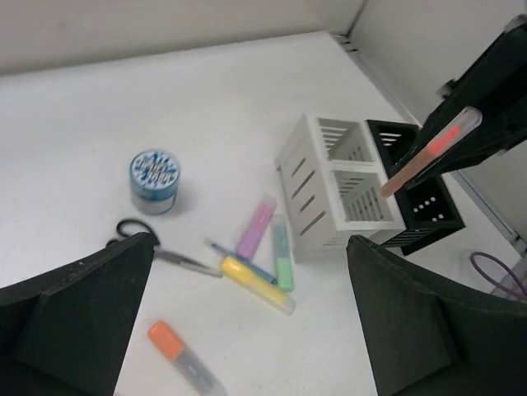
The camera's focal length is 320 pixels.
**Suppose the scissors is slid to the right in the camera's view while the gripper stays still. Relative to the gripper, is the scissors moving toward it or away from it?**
toward it

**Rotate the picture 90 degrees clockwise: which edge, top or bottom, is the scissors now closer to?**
top

